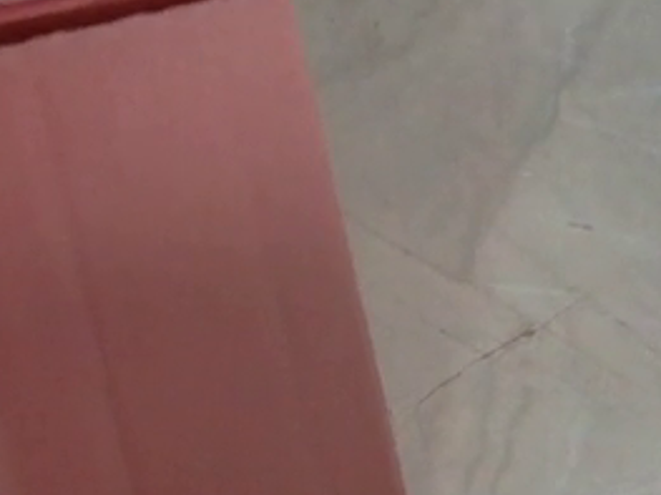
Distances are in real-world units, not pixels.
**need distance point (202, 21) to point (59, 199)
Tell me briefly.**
Best guess: 0.8 inches.

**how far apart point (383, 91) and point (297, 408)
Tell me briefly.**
4.6 inches or so.

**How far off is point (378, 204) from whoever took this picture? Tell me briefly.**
Looks like 7.7 inches.

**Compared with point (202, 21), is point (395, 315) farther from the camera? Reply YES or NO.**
YES

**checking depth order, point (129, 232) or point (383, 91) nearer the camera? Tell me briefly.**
It looks like point (129, 232) is nearer.

